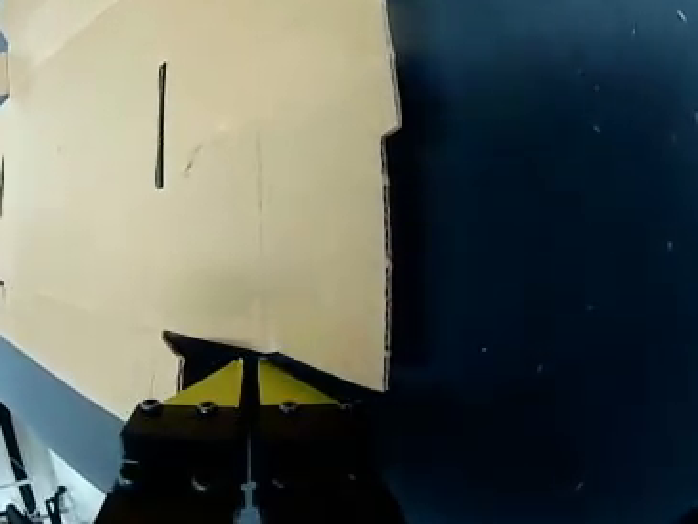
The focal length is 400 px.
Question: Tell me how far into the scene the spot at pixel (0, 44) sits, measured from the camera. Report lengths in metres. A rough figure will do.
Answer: I'd estimate 0.22 m.

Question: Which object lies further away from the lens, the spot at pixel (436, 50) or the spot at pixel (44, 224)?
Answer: The spot at pixel (44, 224) is further.

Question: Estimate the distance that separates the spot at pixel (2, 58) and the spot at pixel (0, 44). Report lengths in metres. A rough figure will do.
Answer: Approximately 0.07 m.

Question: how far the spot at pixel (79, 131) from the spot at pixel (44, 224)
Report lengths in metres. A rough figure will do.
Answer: Around 0.06 m.

